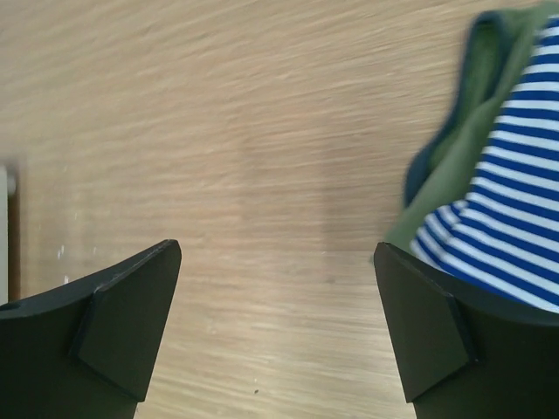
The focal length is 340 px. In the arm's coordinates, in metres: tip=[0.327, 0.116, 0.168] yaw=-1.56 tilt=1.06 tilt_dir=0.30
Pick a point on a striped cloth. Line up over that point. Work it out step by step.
Striped cloth: at (493, 239)
Going straight down, the gripper lands at: (359, 251)
Offset right in the picture ≈ 0.091 m
Offset up in the picture ≈ 0.007 m
Picture right, in the arm's axes = (cos(yaw), sin(yaw)) = (cos(-1.56), sin(-1.56)) = (0.011, -1.000)
Picture up, in the arm's axes = (-sin(yaw), cos(yaw)) = (1.000, 0.011)
Move = offset right * picture right + offset up * picture up = 0.091 * (0.011, -1.000) + 0.007 * (1.000, 0.011) = (0.008, -0.091) m
New position = tip + move = (0.327, 0.116) + (0.008, -0.091) = (0.335, 0.025) m
Length of the move = sqrt(0.008^2 + (-0.091)^2) = 0.091 m
Lined up before moving (within 0.02 m)? 0.091 >= 0.02, so no
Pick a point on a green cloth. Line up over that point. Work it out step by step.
Green cloth: at (455, 159)
Going straight down, the gripper lands at: (359, 251)
Offset right in the picture ≈ 0.075 m
Offset up in the picture ≈ 0.062 m
Picture right, in the arm's axes = (cos(yaw), sin(yaw)) = (cos(-1.56), sin(-1.56)) = (0.011, -1.000)
Picture up, in the arm's axes = (-sin(yaw), cos(yaw)) = (1.000, 0.011)
Move = offset right * picture right + offset up * picture up = 0.075 * (0.011, -1.000) + 0.062 * (1.000, 0.011) = (0.063, -0.074) m
New position = tip + move = (0.327, 0.116) + (0.063, -0.074) = (0.390, 0.042) m
Length of the move = sqrt(0.063^2 + (-0.074)^2) = 0.097 m
Lined up before moving (within 0.02 m)? 0.097 >= 0.02, so no
